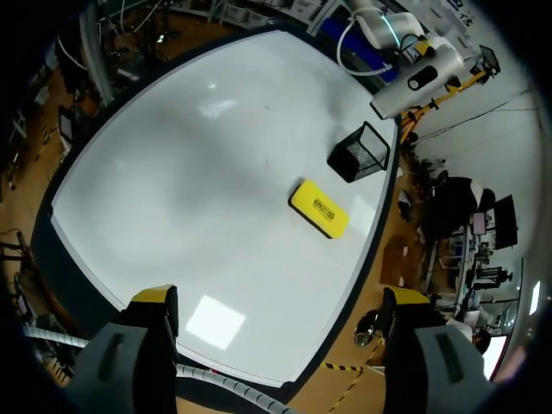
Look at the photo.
i need the depth for the surface at (312, 203)
Report lengths in inches. 11.5 in
I need to know which of the surface at (366, 122) and the surface at (166, 142) is farther from the camera. the surface at (366, 122)
How far does the surface at (376, 174) lie from the point of view of this shot in inches? 16.2 in
What distance separates the surface at (238, 209) from the camera in inches? 10.6 in
